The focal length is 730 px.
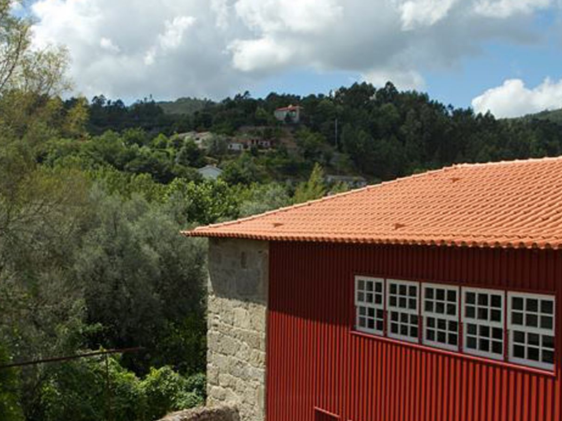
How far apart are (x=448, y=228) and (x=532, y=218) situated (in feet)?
3.91

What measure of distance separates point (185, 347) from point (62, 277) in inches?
216

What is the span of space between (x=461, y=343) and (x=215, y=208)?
31.3 meters

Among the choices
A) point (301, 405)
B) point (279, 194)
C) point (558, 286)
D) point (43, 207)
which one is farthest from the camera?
point (279, 194)

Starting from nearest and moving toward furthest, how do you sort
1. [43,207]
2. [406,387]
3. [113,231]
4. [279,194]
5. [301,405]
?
[406,387]
[301,405]
[43,207]
[113,231]
[279,194]

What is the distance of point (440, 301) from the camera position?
35.7 ft

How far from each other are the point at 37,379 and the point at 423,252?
13435mm

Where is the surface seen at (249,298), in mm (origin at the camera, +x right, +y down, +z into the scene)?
(-660, 1862, 15452)

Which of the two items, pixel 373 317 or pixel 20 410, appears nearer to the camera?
pixel 373 317

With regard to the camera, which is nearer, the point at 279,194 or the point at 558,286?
the point at 558,286

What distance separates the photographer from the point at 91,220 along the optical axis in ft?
89.7

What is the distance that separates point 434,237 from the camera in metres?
10.3

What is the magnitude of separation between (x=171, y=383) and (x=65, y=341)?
11.4ft

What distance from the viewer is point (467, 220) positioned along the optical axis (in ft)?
36.7

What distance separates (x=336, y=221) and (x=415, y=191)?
210 cm

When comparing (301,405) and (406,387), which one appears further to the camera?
(301,405)

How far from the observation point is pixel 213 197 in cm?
4351

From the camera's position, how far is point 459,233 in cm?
1029

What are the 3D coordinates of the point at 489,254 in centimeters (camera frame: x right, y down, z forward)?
(286, 60, 999)

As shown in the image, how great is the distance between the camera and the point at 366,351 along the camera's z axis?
40.1ft

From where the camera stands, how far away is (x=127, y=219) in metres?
29.3

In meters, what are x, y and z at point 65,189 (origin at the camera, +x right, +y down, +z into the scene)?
(-5.40, -0.52, 18.29)

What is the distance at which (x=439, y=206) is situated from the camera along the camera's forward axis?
1290 centimetres
